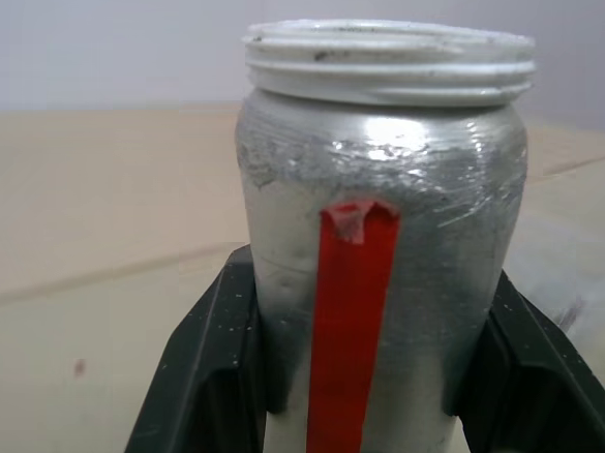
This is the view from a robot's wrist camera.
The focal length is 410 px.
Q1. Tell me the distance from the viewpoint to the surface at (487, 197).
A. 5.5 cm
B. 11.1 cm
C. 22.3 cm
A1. A

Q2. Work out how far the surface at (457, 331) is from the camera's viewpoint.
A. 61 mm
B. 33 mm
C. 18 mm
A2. A

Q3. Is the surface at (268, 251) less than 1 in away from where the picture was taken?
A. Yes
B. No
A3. B

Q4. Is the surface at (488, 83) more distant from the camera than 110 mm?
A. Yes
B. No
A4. B

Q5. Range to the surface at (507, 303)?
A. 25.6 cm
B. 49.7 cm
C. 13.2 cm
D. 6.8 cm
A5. D

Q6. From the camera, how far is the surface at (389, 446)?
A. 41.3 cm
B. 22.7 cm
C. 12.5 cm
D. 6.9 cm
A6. D

